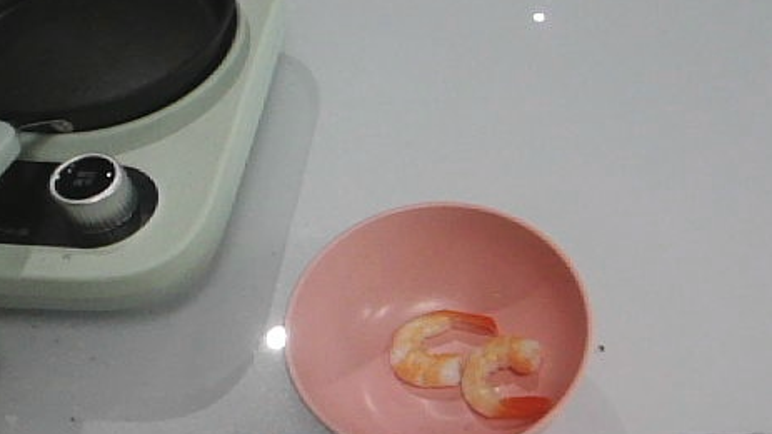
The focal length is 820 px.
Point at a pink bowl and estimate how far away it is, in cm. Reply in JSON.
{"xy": [429, 256], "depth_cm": 40.6}
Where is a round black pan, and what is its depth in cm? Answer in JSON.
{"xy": [100, 17], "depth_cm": 47.9}
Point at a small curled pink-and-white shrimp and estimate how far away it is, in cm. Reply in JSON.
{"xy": [422, 368], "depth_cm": 39.8}
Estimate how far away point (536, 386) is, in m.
0.385
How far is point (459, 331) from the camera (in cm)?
41.3
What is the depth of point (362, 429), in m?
0.370
